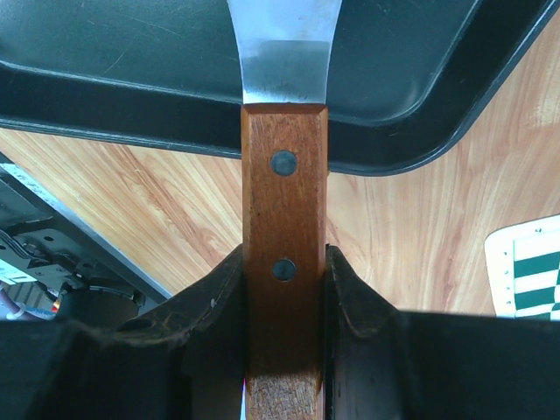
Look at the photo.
How much distance separates the camera from the spatula located at 283,175? (Unit: centimeters) Roughly 10.0 centimetres
depth of point 149,87
(Unit: centimeters) Roughly 18.0 centimetres
Find the depth of point 257,390. (Unit: centimeters) Roughly 10.8 centimetres
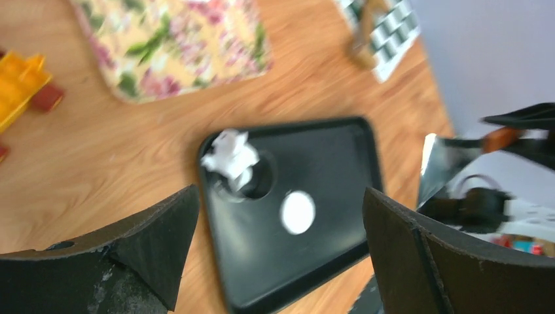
How much distance separates the camera from the wrapper located at 298,212? (Unit: centimeters) Roughly 42.6 centimetres
depth of point 511,76
(Unit: centimeters) Roughly 66.9 centimetres
Find the depth of point 283,29. (Unit: centimeters) Roughly 44.2 centimetres
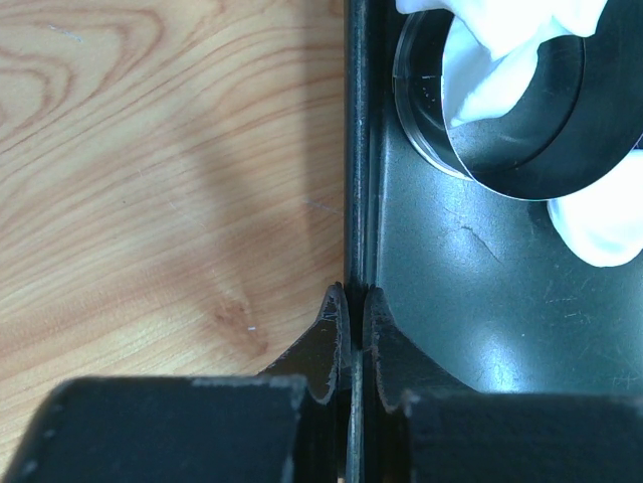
How much distance separates the camera from point 140,149? (Unit: centimeters) Roughly 14.0 centimetres
depth of point 486,102
(Unit: centimeters) Roughly 12.8 centimetres
Find the depth of point 613,263. (Unit: centimeters) Roughly 15.4 centimetres
